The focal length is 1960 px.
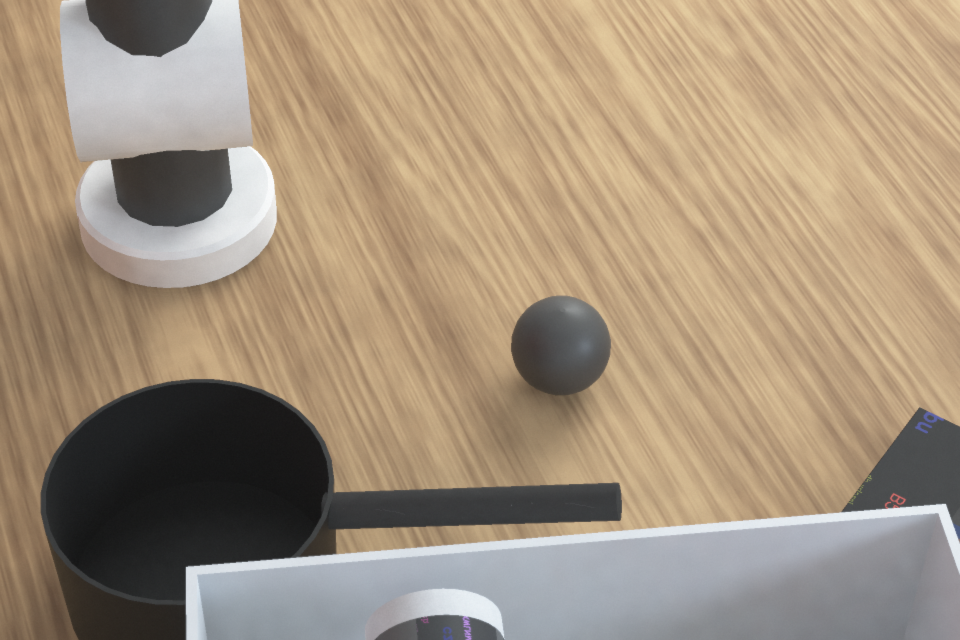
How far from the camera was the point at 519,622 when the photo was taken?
1062 millimetres

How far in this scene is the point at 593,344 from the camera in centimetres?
128.0

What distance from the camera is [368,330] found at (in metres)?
1.361

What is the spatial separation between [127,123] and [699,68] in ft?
1.630

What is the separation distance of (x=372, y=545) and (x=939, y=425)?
0.370m

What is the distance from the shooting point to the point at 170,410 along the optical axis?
47.65 inches

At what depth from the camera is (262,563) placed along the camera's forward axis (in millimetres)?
1007

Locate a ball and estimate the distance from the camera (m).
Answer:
[561,345], 1.273 m

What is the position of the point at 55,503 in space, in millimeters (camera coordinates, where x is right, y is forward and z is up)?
(-251, 1158, -109)

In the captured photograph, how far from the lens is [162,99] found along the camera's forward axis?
1290mm

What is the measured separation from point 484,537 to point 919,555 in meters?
0.294

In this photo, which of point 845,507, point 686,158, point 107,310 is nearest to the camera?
point 845,507

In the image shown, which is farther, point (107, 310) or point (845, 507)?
point (107, 310)

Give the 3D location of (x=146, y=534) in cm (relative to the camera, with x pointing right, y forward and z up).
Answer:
(-20.9, 123.0, -13.5)

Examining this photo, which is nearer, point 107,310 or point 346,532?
point 346,532

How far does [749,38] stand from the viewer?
159.6 cm

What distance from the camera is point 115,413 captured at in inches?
46.83

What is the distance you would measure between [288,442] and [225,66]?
26.1 centimetres
